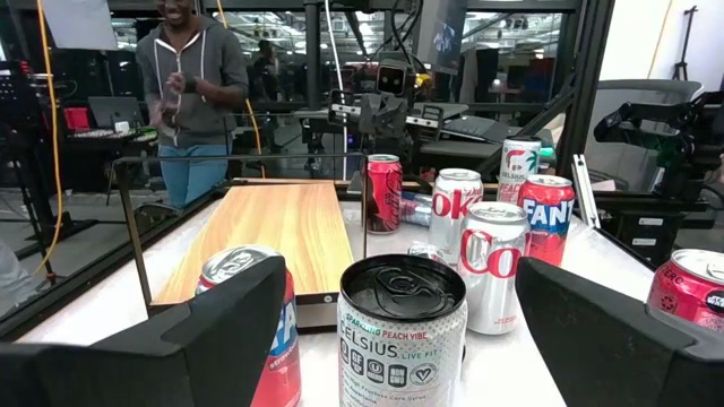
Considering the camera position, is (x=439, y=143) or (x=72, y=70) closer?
(x=439, y=143)

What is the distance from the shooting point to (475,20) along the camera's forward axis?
3.270 m

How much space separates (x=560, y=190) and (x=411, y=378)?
0.373 metres

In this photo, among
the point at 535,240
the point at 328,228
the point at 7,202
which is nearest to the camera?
the point at 535,240

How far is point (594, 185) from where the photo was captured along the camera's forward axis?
117.4cm

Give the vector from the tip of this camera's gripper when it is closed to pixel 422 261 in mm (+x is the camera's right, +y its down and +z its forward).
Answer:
(17, 7, 66)

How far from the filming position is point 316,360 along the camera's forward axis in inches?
12.82

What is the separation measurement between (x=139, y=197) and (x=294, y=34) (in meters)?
2.059

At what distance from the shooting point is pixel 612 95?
1258mm

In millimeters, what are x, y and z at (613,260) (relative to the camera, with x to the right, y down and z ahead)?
(353, 75, 516)

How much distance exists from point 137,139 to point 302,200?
1.740 metres

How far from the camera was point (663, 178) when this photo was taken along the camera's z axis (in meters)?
0.741

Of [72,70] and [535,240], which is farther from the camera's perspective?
[72,70]

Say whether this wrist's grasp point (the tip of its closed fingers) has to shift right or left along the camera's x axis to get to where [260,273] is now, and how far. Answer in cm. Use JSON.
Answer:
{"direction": "left", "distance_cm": 3.6}

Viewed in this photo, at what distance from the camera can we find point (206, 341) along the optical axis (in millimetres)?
64

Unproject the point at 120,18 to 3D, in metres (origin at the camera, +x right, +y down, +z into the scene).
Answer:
(-2.009, -1.556, 2.975)

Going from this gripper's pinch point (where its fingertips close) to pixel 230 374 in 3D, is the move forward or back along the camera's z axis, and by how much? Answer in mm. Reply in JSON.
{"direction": "back", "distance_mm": 36}

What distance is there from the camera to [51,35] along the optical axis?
277.2 centimetres

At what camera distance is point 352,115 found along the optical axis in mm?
585

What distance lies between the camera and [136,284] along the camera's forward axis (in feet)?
1.472

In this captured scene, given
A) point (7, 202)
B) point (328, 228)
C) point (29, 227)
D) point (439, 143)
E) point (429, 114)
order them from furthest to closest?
point (7, 202), point (29, 227), point (439, 143), point (429, 114), point (328, 228)

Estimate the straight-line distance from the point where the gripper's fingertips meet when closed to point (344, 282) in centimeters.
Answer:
5.2

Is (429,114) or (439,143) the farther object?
(439,143)

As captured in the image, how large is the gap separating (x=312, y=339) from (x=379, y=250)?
0.692 feet

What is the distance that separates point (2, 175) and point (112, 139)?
223.7 centimetres

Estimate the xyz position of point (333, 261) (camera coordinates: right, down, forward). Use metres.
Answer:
(-0.036, 0.060, 0.411)

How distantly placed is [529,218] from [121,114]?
8.729 ft
